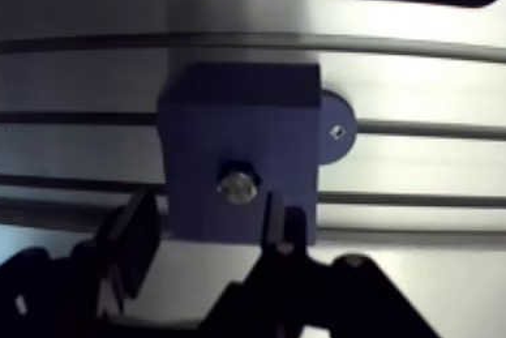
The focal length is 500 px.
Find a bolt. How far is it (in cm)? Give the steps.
Pixel: (239, 191)
Edge pixels: (218, 187), (256, 187)
Span in the image = 256 - 218 = 38 px
True span ≈ 1.8 cm
Distance from the camera = focal length × true span / span in the image = 500 × 1.8 / 38 = 23.7 cm
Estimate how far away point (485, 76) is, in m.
0.278
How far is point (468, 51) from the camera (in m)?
0.279
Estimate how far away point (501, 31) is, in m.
0.266
